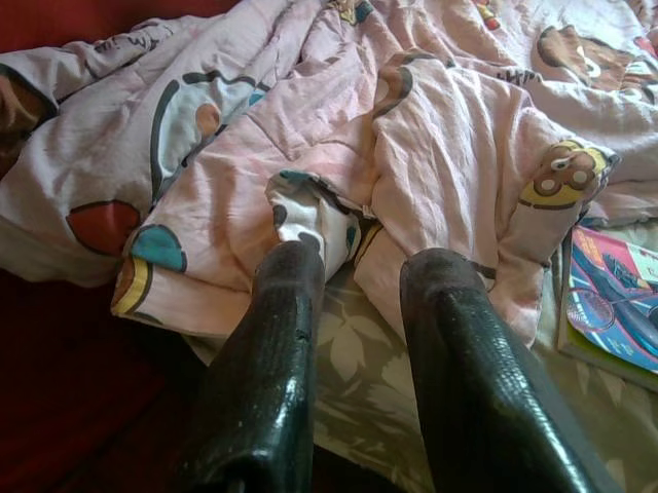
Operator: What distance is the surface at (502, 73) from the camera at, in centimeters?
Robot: 42.5 centimeters
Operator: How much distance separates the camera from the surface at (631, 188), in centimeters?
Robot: 41.9 centimeters
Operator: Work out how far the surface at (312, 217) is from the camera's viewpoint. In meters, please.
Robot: 0.332 meters
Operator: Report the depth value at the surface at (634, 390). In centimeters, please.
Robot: 30.7 centimeters
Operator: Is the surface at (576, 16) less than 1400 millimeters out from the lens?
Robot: yep
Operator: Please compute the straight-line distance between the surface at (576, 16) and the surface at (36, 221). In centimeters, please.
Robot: 83.3 centimeters
